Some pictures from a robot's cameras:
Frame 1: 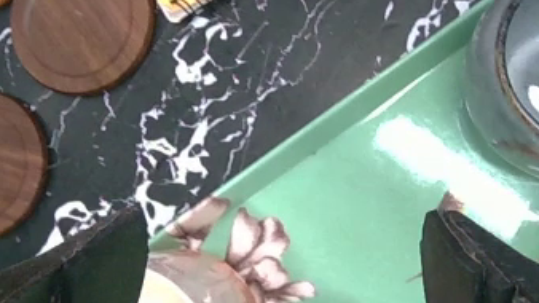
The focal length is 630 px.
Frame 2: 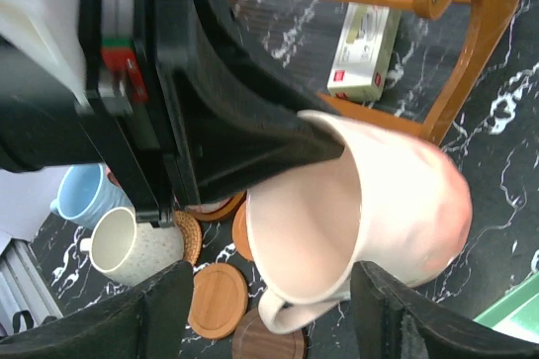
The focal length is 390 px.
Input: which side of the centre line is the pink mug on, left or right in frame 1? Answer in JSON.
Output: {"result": "left"}
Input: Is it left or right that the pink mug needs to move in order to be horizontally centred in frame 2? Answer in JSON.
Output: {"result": "left"}
